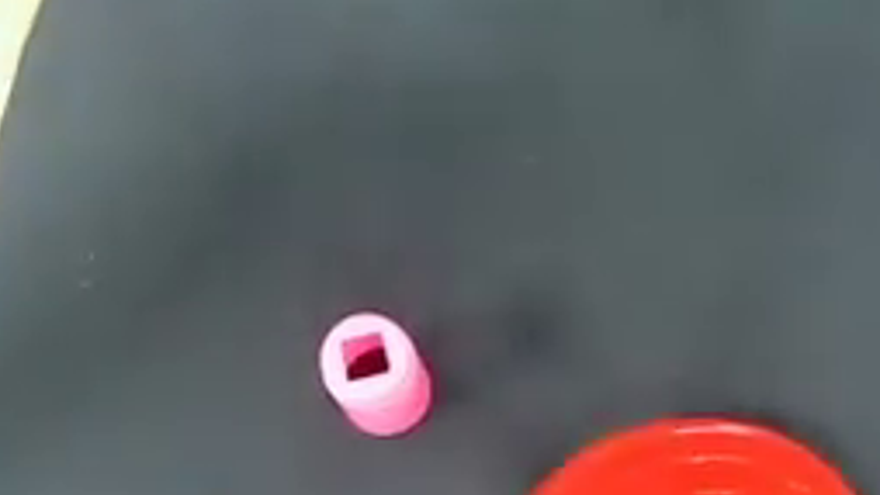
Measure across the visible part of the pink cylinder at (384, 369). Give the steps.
True size ≈ 3.5 cm
Edges: (332, 399), (414, 353)
Size in the image = √((414 - 332)² + (399 - 353)²) = 94 px
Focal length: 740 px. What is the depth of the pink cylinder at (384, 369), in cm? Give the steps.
Depth = focal length × true size / size in the image = 740 × 3.5 / 94 = 27.6 cm
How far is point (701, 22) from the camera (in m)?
0.400
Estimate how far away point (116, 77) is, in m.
0.385
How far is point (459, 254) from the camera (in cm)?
34.3
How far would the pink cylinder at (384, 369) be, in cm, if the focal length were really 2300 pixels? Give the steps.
Depth = focal length × true size / size in the image = 2300 × 3.5 / 94 = 85.6 cm
